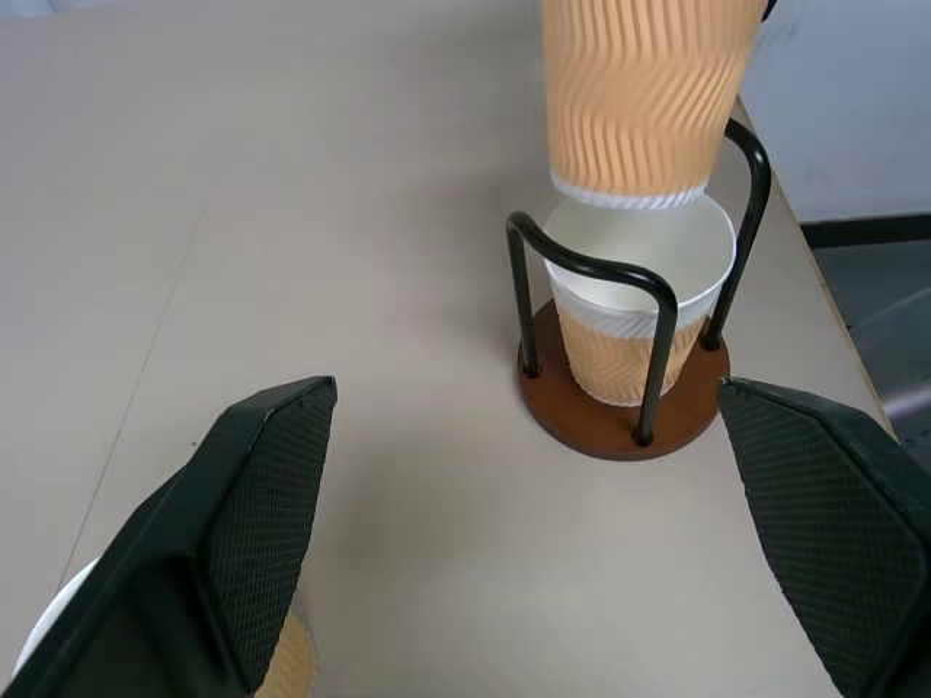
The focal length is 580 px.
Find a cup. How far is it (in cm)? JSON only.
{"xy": [645, 73], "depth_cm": 15.3}
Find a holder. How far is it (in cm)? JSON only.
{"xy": [592, 428], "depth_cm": 26.9}
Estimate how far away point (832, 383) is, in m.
0.272
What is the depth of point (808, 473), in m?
0.077
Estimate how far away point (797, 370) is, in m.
0.278
